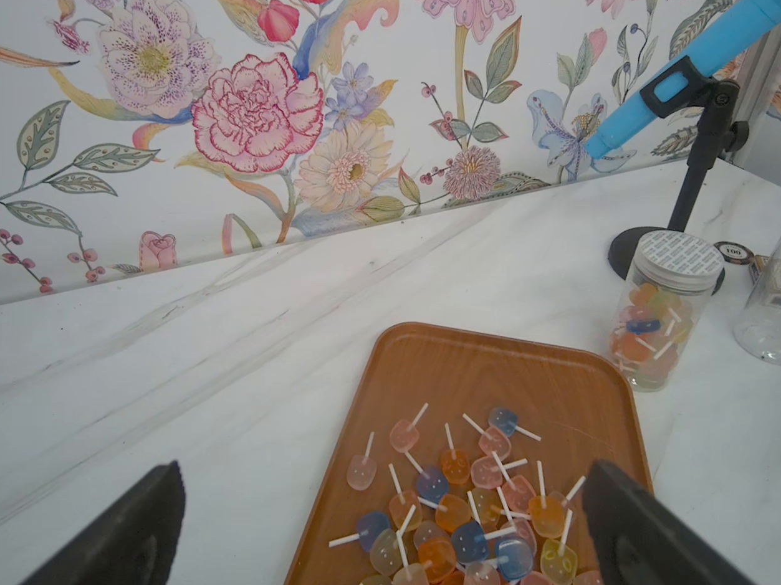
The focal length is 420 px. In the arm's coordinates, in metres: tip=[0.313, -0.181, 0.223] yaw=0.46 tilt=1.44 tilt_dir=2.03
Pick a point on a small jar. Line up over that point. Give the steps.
Small jar: at (675, 270)
Going straight down, the gripper lands: below the picture
Error right in the picture ≈ 0.201 m
Error up in the picture ≈ 0.186 m
Picture right, in the arm's axes = (cos(yaw), sin(yaw)) = (cos(0.46), sin(0.46)) = (0.896, 0.444)
Picture up, in the arm's axes = (-sin(yaw), cos(yaw)) = (-0.444, 0.896)
Move = error right * picture right + error up * picture up = 0.201 * (0.896, 0.444) + 0.186 * (-0.444, 0.896) = (0.098, 0.256) m
Goal = tip + move = (0.313, -0.181) + (0.098, 0.256) = (0.411, 0.075) m
Length of the move = sqrt(0.098^2 + 0.256^2) = 0.274 m
Lined up before the move (within 0.02 m)? 0.274 >= 0.02, so no
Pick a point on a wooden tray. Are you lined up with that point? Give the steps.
Wooden tray: at (463, 371)
Going straight down, the gripper lands: below the picture
Error right in the picture ≈ 0.063 m
Error up in the picture ≈ 0.208 m
Picture right, in the arm's axes = (cos(yaw), sin(yaw)) = (cos(0.46), sin(0.46)) = (0.896, 0.444)
Picture up, in the arm's axes = (-sin(yaw), cos(yaw)) = (-0.444, 0.896)
Move = error right * picture right + error up * picture up = 0.063 * (0.896, 0.444) + 0.208 * (-0.444, 0.896) = (-0.036, 0.214) m
Goal = tip + move = (0.313, -0.181) + (-0.036, 0.214) = (0.277, 0.033) m
Length of the move = sqrt((-0.036)^2 + 0.214^2) = 0.217 m
Lined up (within 0.02 m)? 0.217 >= 0.02, so no
